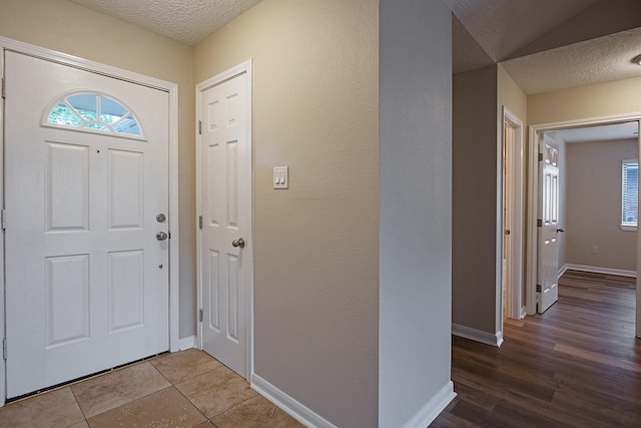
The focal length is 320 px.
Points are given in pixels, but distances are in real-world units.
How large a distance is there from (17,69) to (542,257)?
4.68 meters

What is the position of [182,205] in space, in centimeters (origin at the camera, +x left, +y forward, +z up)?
(110, 258, 6)

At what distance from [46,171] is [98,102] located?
0.56m

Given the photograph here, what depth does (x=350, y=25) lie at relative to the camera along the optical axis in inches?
59.9

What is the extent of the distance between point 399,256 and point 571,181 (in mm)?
6049

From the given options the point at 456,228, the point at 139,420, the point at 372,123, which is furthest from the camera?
the point at 456,228

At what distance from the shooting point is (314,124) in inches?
66.3

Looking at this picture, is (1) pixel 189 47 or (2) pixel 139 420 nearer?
(2) pixel 139 420

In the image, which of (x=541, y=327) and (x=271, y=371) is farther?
(x=541, y=327)

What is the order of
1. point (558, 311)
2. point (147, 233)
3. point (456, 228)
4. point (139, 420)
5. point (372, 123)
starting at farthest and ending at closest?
point (558, 311)
point (456, 228)
point (147, 233)
point (139, 420)
point (372, 123)

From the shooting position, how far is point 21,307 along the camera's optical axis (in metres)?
1.92

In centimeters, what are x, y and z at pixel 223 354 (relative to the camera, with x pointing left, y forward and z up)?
(71, 236, -103)

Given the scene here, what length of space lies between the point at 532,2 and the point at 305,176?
190cm

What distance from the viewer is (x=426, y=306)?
1.79m

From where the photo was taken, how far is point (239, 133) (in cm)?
216

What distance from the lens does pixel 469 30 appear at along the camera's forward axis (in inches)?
87.7

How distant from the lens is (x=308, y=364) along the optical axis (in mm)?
1734

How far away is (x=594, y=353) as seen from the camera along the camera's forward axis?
2605mm

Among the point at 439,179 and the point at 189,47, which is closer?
the point at 439,179

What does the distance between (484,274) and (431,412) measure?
4.59 ft

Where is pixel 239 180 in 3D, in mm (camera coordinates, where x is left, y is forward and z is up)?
(545, 2176, 223)

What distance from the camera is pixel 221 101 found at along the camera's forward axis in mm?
2332

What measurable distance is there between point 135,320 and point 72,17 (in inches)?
81.5
